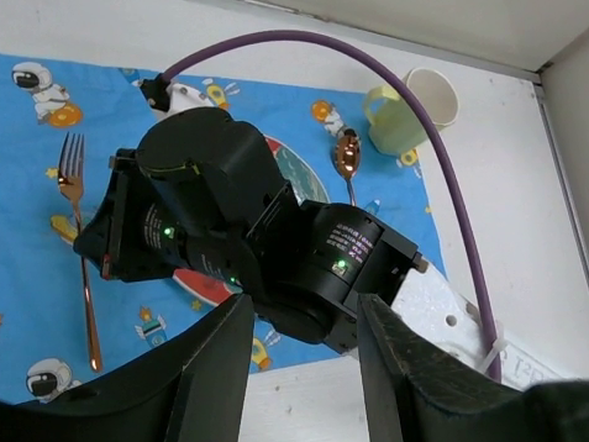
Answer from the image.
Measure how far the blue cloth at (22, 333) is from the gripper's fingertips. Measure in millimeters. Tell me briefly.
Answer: It's 389 mm.
